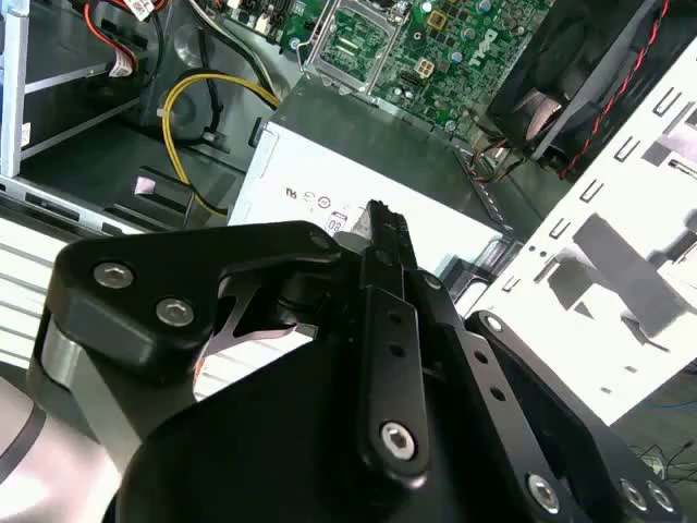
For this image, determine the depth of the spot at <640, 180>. 364 mm
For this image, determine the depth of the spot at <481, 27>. 299 mm
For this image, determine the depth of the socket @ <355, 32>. 304 mm
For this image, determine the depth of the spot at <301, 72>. 328 mm
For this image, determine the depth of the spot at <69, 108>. 246 mm
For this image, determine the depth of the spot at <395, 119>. 341 mm
